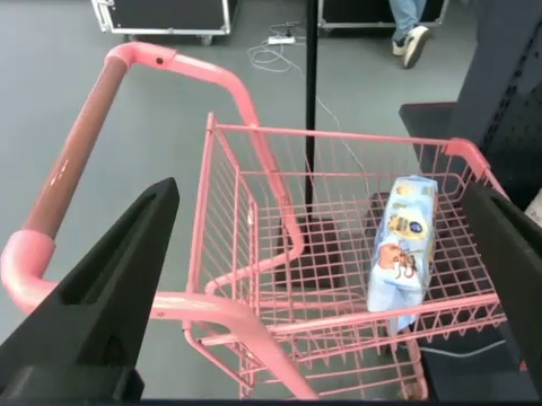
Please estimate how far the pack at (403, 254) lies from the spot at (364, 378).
25.3 inches.
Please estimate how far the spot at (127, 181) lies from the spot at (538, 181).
56.1 inches.
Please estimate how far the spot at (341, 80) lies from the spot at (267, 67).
17.8 inches.
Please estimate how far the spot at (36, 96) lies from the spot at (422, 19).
81.0 inches.
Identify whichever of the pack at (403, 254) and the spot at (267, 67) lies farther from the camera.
The spot at (267, 67).
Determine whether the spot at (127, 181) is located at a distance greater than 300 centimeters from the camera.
Nope.
